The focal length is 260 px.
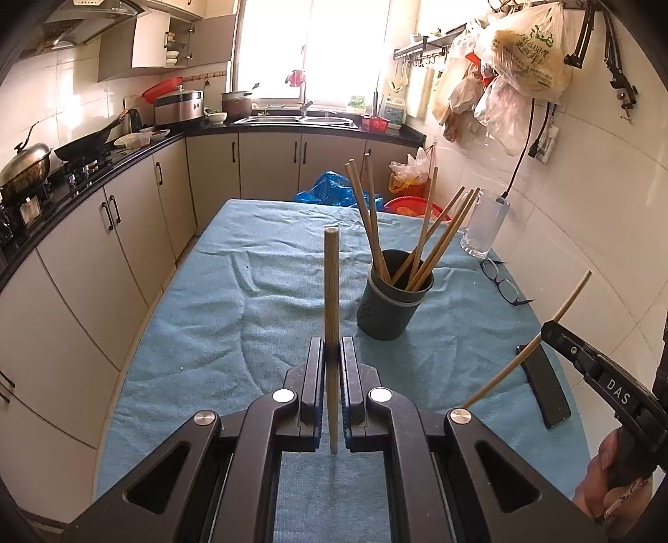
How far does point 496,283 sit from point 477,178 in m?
0.569

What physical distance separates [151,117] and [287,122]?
978 mm

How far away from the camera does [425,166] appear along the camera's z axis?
115.2cm

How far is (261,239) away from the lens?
0.489 meters

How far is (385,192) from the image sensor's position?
1503mm

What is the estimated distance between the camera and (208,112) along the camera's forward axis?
1.427 metres

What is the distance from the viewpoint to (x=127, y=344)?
88.1cm

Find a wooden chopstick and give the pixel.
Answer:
[331, 293]

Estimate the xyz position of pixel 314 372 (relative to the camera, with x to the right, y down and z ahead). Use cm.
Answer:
(-0.7, 3.5, 9.2)

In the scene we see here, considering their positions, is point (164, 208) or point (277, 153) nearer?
point (164, 208)

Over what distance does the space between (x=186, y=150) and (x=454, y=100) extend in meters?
1.469

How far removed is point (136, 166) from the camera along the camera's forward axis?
81.2cm

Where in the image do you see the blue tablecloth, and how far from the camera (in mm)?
(209, 326), 319 mm

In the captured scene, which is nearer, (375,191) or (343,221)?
(343,221)

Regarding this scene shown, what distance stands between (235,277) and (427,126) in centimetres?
141.0

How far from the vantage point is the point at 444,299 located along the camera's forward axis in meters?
0.424

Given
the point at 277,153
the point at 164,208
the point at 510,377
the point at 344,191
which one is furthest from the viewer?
the point at 277,153

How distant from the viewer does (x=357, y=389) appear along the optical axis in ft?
0.265

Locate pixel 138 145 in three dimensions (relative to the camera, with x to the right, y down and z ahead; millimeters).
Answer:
(-999, -686, 904)
